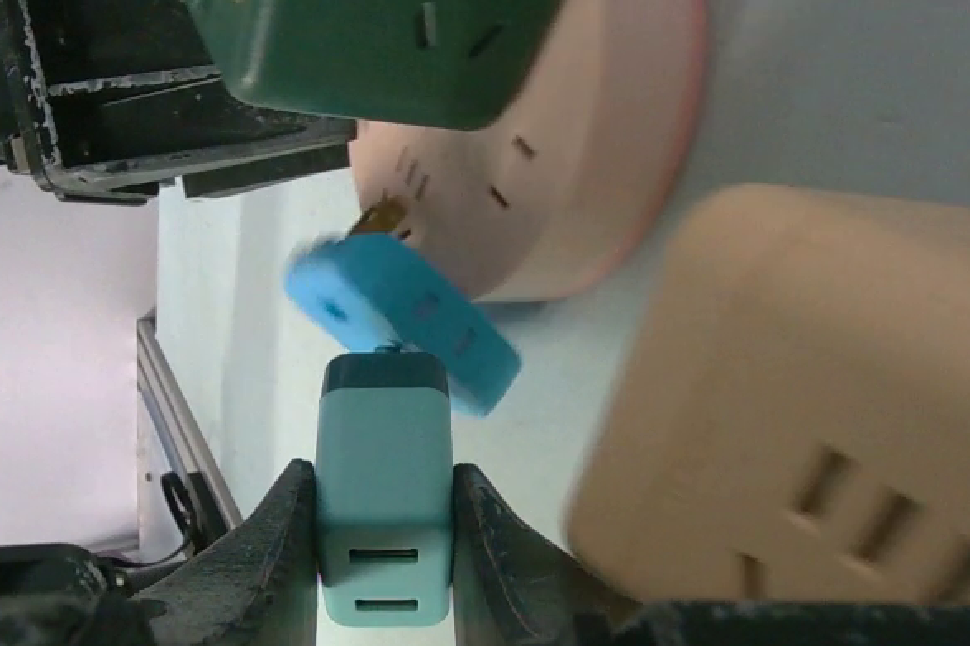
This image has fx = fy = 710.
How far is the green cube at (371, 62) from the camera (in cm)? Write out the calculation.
Real size ~ 6.0 cm
Endpoints: (217, 62), (531, 62)
Apparent size = 531 - 217 = 314 px
Depth = focal length * real size / apparent size = 710 * 6.0 / 314 = 13.6 cm
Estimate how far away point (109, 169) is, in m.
0.191
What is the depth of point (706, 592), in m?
0.079
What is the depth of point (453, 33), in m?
0.127
